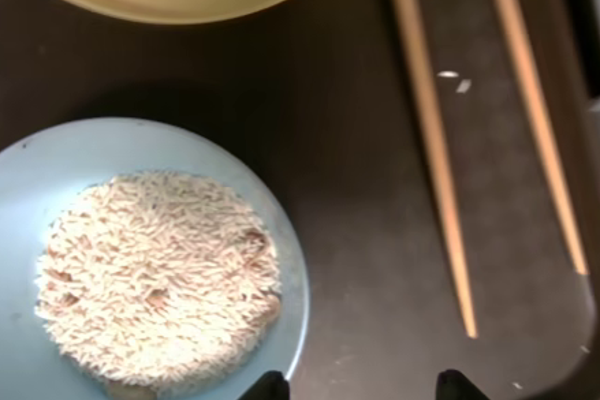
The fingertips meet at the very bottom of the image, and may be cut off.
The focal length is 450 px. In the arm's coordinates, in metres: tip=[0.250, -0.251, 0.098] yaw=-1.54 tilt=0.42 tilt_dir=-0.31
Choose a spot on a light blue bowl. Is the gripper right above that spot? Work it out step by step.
Light blue bowl: pixel (21, 388)
Where the gripper would land: (321, 297)
Error right in the picture ≈ -0.108 m
Error up in the picture ≈ -0.025 m
Picture right, in the arm's axes = (cos(yaw), sin(yaw)) = (cos(-1.54), sin(-1.54)) = (0.031, -1.000)
Picture up, in the arm's axes = (-sin(yaw), cos(yaw)) = (1.000, 0.031)
Move = error right * picture right + error up * picture up = -0.108 * (0.031, -1.000) + (-0.025) * (1.000, 0.031) = (-0.028, 0.107) m
New position = tip + move = (0.250, -0.251) + (-0.028, 0.107) = (0.222, -0.144) m
Length of the move = sqrt((-0.028)^2 + 0.107^2) = 0.111 m
Lined up (within 0.02 m)? 0.111 >= 0.02, so no
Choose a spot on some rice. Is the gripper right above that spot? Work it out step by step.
Rice: pixel (160, 286)
Where the gripper would land: (321, 297)
Error right in the picture ≈ -0.065 m
Error up in the picture ≈ 0.008 m
Picture right, in the arm's axes = (cos(yaw), sin(yaw)) = (cos(-1.54), sin(-1.54)) = (0.031, -1.000)
Picture up, in the arm's axes = (-sin(yaw), cos(yaw)) = (1.000, 0.031)
Move = error right * picture right + error up * picture up = -0.065 * (0.031, -1.000) + 0.008 * (1.000, 0.031) = (0.006, 0.065) m
New position = tip + move = (0.250, -0.251) + (0.006, 0.065) = (0.256, -0.186) m
Length of the move = sqrt(0.006^2 + 0.065^2) = 0.065 m
Lined up (within 0.02 m)? 0.065 >= 0.02, so no
